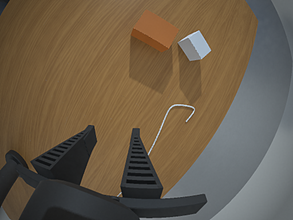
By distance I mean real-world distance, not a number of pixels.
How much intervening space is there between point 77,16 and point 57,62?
0.319ft

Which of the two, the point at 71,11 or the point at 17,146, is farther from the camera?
the point at 17,146

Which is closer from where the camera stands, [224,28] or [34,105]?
[34,105]

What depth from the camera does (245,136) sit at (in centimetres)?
151.2

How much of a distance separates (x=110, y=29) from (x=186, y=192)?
201.3cm

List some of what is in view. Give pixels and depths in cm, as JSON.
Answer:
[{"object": "block", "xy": [154, 31], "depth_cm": 17.1}]

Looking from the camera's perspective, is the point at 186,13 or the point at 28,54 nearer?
the point at 28,54

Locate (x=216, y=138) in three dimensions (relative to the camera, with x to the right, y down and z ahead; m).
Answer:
(0.842, 0.343, 1.282)

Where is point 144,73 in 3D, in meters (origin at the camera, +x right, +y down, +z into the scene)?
(-0.004, -0.069, 0.221)

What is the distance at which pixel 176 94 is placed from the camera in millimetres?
248

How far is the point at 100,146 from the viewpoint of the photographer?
237mm

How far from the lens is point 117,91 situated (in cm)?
21.8

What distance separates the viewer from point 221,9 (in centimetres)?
21.7

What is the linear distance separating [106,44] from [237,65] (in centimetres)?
35.5

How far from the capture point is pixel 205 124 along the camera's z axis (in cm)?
29.1

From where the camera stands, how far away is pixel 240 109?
1293 mm

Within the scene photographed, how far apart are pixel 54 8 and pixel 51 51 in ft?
0.334

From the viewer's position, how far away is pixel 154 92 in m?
0.236
